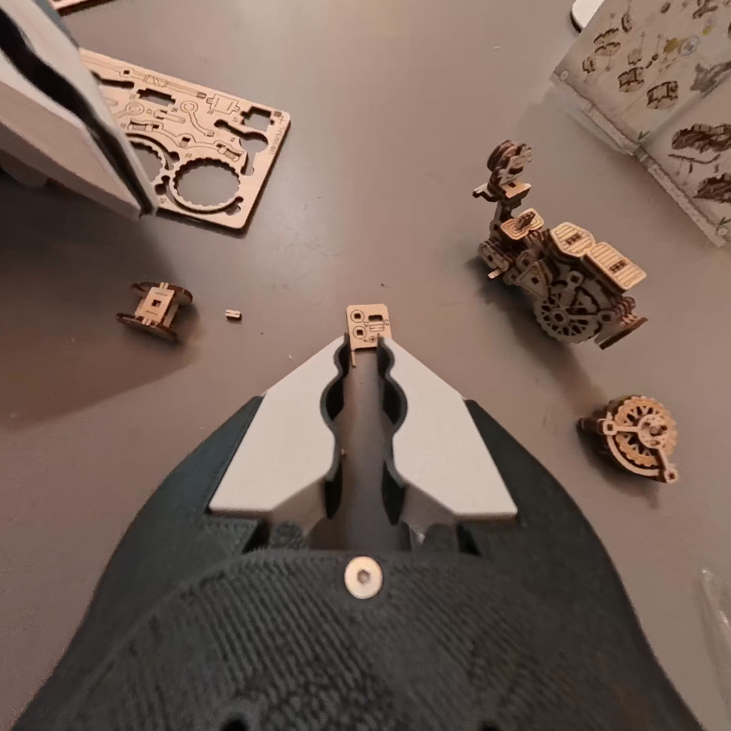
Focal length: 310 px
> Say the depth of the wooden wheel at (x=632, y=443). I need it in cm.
15.0 centimetres or so.
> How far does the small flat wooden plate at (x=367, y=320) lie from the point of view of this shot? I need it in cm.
Somewhere near 16.0 centimetres.
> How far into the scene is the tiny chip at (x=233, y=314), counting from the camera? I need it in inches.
Somewhere near 5.9 inches.
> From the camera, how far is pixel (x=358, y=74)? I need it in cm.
Approximately 21.1 centimetres.
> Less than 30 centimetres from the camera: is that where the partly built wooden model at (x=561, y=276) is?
yes
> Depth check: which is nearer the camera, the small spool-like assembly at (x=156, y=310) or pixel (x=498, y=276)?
The small spool-like assembly at (x=156, y=310), by the look of it.
